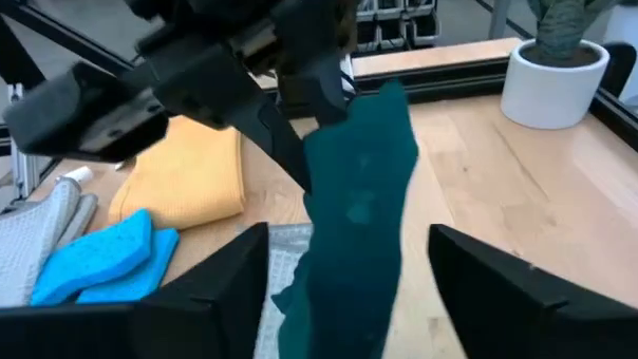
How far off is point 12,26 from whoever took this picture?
Estimated at 425 millimeters.

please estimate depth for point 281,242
Its depth is about 307 millimeters.

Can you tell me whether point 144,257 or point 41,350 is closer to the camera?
Point 41,350, it seems.

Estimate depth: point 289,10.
About 109 millimeters from the camera.

